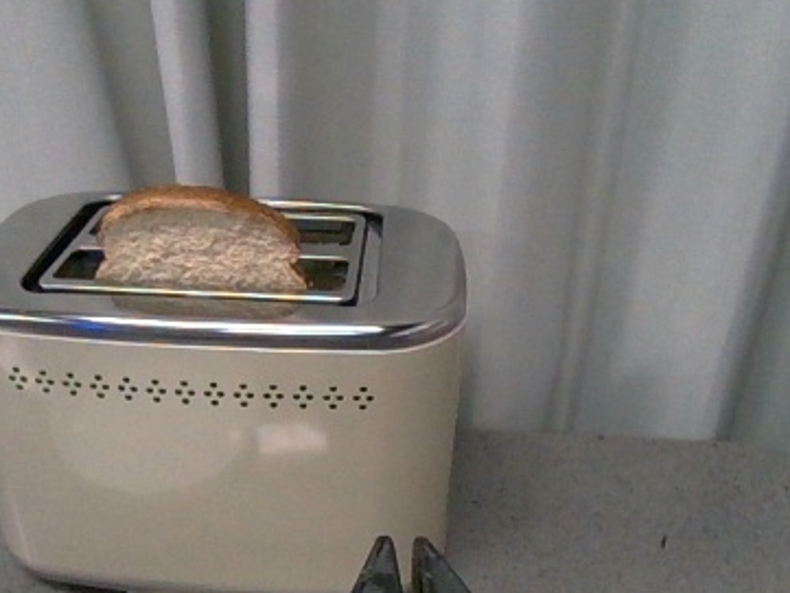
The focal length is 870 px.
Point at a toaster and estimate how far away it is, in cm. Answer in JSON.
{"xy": [191, 447], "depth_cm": 41.0}
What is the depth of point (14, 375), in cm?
40.1
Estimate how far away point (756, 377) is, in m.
0.612
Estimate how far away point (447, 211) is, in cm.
57.7
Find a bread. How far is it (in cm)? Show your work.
Pixel: (211, 239)
Endpoints: (99, 232), (297, 244)
Apparent size = √((297 - 99)² + (244 - 232)²) = 198 px
Actual size ≈ 9.1 cm
Depth = focal length × actual size / apparent size = 870 × 9.1 / 198 = 40.0 cm
